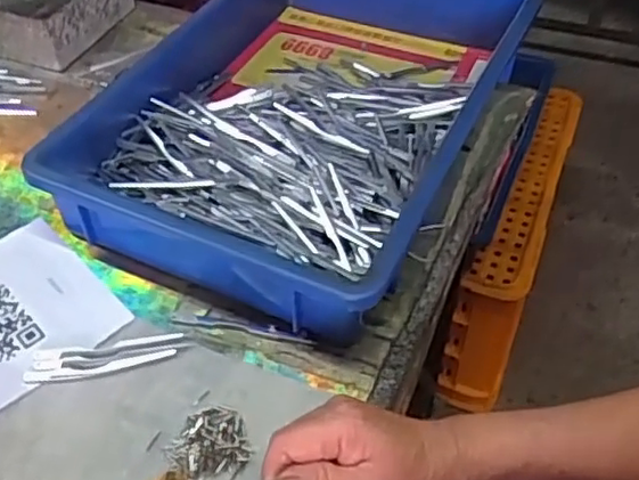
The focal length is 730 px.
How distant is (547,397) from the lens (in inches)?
42.63

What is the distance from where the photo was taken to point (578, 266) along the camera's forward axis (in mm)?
1219

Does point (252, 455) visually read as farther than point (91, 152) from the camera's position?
No

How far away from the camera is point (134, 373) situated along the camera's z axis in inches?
19.17

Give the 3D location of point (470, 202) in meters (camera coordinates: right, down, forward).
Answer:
(0.115, -0.029, 0.570)

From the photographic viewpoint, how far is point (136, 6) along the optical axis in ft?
2.66

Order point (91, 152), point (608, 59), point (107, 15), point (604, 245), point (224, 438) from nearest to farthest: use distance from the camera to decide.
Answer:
point (224, 438) → point (91, 152) → point (107, 15) → point (604, 245) → point (608, 59)

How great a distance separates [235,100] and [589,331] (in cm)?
73.7

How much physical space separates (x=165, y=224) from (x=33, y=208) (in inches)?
6.46

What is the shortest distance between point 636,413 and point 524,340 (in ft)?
2.41

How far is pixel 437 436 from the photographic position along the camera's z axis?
408 millimetres

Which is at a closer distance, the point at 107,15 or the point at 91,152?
the point at 91,152

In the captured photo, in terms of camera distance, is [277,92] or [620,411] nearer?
[620,411]

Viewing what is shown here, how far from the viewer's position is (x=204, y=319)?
0.52 meters

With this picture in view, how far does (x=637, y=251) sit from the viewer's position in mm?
1235

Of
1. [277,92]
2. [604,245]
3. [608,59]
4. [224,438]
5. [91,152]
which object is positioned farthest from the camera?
[608,59]

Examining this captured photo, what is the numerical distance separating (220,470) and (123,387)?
0.09 m

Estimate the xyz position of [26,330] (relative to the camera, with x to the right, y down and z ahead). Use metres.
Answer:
(-0.210, 0.065, 0.506)

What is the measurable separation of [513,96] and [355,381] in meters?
0.34

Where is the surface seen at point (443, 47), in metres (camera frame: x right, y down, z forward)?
(0.123, -0.193, 0.732)

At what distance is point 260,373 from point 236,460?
6.5 cm

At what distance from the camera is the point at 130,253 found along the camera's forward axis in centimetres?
55.2

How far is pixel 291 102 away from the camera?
65.3cm
